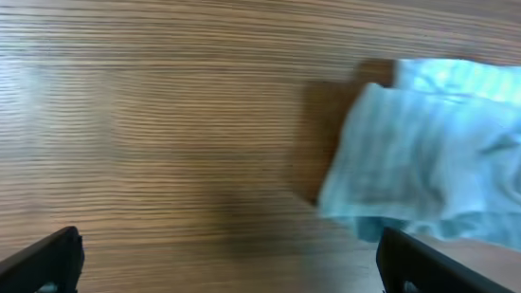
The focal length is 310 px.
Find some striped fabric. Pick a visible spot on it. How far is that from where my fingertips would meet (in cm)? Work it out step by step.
Where the fingertips would meet: pixel (229, 242), depth ≈ 9.5 cm
Striped fabric: pixel (431, 175), depth ≈ 18.4 cm
Forward = object depth − fingertip depth = 18.4 − 9.5 = 8.9 cm
Right of the fingertips ≈ 12.1 cm
Down from the fingertips ≈ -0.8 cm
Straight-line distance = √(forward² + right² + down²) = √(8.9² + 12.1² + (-0.8)²) = 15.0 cm
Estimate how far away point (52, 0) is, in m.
0.157
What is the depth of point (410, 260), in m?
0.079
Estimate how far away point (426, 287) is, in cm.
7.2
